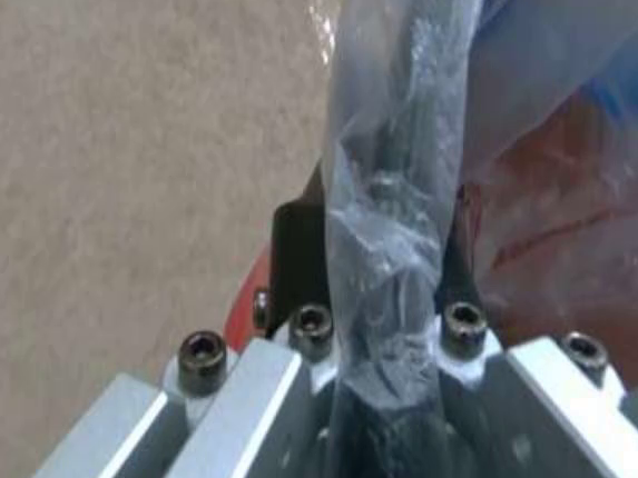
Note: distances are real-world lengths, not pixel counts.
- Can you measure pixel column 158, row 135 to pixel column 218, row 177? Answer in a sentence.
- The actual distance between pixel column 158, row 135 and pixel column 218, row 177 is close to 66 mm.
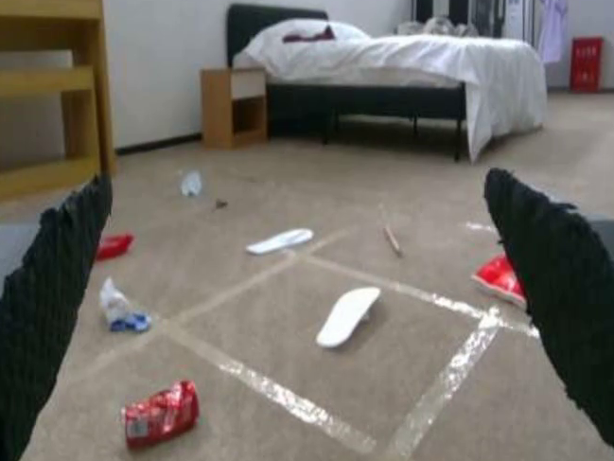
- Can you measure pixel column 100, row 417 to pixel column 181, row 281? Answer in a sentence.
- The actual distance between pixel column 100, row 417 and pixel column 181, row 281 is close to 527 mm.
